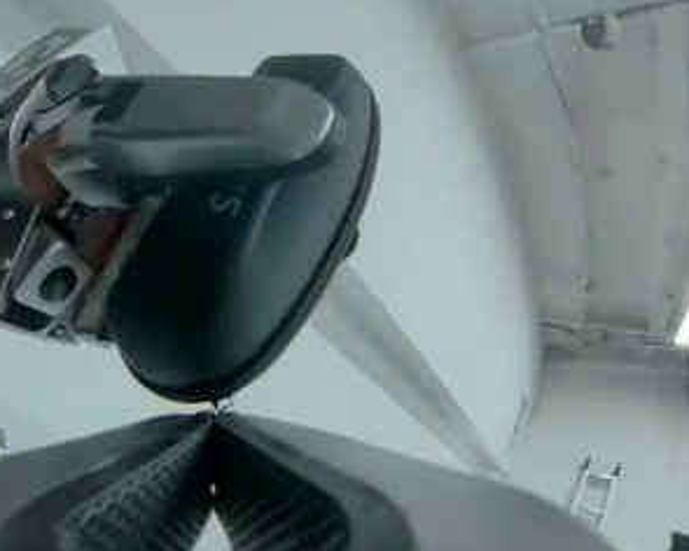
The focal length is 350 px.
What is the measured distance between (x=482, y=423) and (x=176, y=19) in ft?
9.352

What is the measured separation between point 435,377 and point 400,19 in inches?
60.31

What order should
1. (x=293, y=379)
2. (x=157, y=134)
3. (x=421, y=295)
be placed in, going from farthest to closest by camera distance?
1. (x=421, y=295)
2. (x=293, y=379)
3. (x=157, y=134)

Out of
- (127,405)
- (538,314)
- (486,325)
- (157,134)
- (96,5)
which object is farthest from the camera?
(538,314)

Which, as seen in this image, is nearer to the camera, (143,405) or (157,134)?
(157,134)

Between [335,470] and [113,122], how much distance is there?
4.61 inches

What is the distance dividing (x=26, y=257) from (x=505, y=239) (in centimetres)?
271.0

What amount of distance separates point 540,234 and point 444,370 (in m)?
1.965

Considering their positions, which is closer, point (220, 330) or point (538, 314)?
point (220, 330)

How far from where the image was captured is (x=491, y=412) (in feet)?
8.921

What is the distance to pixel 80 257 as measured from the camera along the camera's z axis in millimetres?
111

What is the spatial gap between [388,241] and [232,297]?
112.6cm

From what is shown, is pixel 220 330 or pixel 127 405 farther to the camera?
pixel 127 405

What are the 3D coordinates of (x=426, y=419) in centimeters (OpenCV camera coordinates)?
(50.0, 82.8, 210.9)

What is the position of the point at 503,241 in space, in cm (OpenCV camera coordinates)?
(107.1, -20.7, 244.1)

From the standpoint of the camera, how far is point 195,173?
0.094 meters

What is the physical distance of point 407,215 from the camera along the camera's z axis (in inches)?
51.32

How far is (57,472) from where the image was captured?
0.052 m

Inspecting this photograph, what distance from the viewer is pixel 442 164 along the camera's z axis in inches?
61.49

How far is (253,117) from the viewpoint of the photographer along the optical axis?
3.43 inches

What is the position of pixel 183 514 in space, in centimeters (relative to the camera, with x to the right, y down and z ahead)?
(-4.1, 7.2, 8.7)

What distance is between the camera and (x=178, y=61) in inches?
22.03

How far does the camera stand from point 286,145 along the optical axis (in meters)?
0.087
